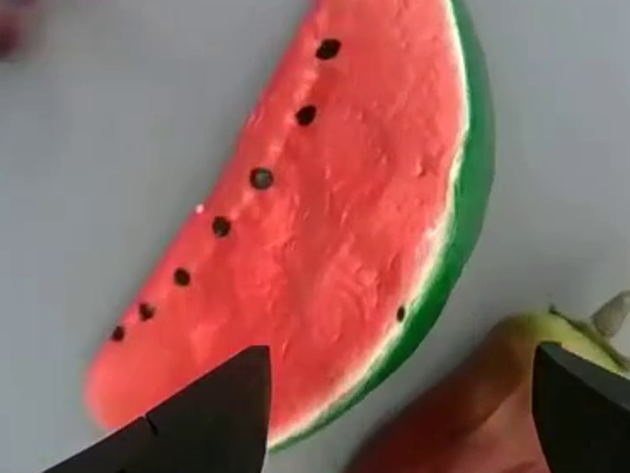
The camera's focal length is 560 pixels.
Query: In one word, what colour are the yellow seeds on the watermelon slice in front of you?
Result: Black
Query: Determine whether the spot at (450,455) is within 2 cm of the end-effector fingertips. Answer yes or no.
Result: no
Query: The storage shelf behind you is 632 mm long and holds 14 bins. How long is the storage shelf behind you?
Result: 632 mm
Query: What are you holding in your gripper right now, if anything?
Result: Nothing, the jaws are open
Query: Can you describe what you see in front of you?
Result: A slice of watermelon with a green rind and dark seeds lies on a plain grey surface. At the lower right is a reddish item with a greenish top and a stem, partly hidden by one of my black gripper jaws. A blurry dark red shape is just visible at the top left corner.
